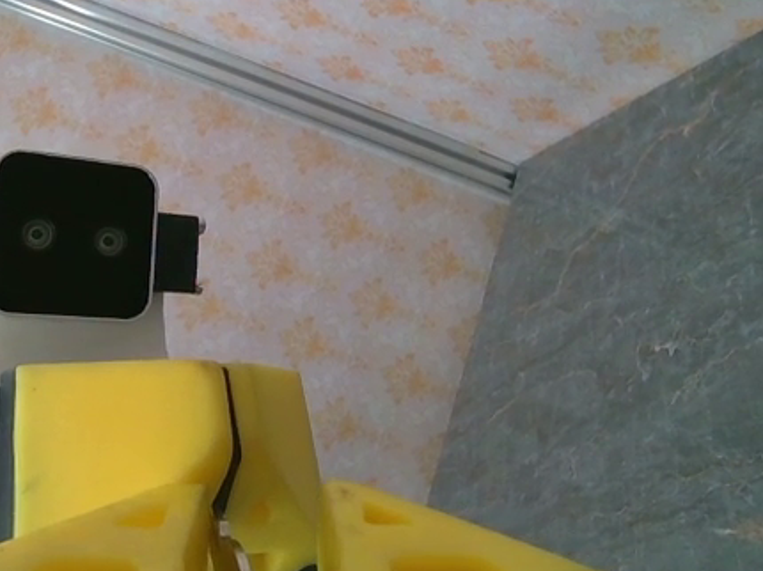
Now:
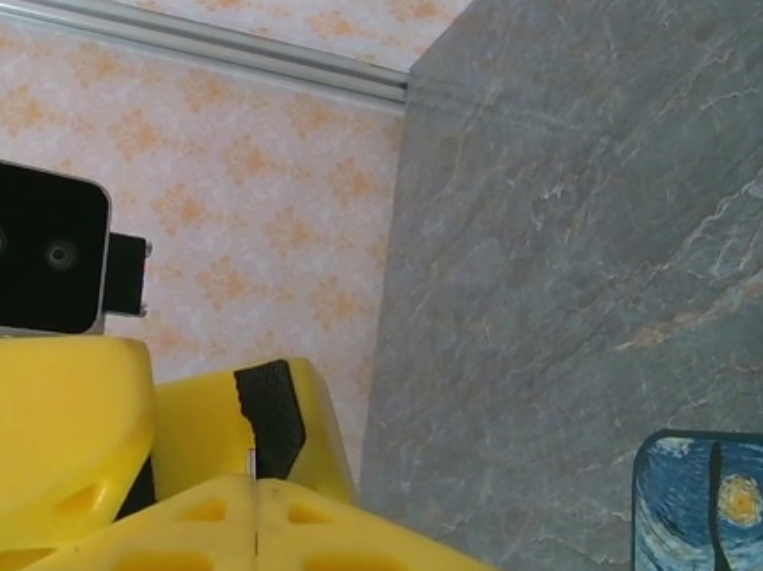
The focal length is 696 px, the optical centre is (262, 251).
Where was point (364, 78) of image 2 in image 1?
[472, 164]
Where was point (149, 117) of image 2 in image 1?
[258, 172]
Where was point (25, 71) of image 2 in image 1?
[148, 111]
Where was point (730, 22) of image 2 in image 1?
out of view
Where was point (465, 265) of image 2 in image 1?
[557, 386]
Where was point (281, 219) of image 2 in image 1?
[369, 288]
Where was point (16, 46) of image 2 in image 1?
[144, 87]
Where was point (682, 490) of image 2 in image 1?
out of view
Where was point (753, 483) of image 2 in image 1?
out of view
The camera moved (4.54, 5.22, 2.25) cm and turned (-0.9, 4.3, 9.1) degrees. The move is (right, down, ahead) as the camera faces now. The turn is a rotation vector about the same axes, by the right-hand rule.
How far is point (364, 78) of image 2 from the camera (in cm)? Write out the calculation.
In image 1: (472, 164)
Lens distortion: small
With the camera's turn undone = (472, 164) rotated by (0.9, -4.3, -9.1) degrees = (400, 127)
Disparity in y = 127 − 78 = 49 px
Pixels from centre = 127 − 251 = -124 px
Depth = (focal length × move down − pixels from centre × move ahead) ÷ disparity = (696 × 5.22 − (-124) × 2.25) ÷ 49 = (3633.12 − (-279)) ÷ 49 = 3912.12 ÷ 49 = 79.8 cm
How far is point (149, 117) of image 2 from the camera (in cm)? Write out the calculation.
In image 1: (258, 172)
Lens distortion: small
With the camera's turn undone = (258, 172) rotated by (0.9, -4.3, -9.1) degrees = (192, 166)
Disparity in y = 166 − 117 = 49 px
Pixels from centre = 166 − 251 = -85 px
Depth = (focal length × move down − pixels from centre × move ahead) ÷ disparity = (696 × 5.22 − (-85) × 2.25) ÷ 49 = (3633.12 − (-191.25)) ÷ 49 = 3824.37 ÷ 49 = 78.0 cm
